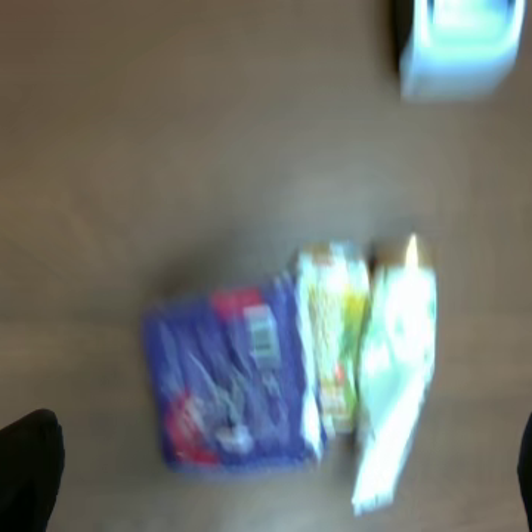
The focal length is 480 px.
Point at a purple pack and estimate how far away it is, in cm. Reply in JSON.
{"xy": [231, 370], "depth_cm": 32.2}
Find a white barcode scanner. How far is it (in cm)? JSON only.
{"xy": [458, 34], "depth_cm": 36.8}
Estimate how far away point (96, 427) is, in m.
0.39
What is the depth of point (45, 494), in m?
0.09
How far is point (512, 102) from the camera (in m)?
0.43
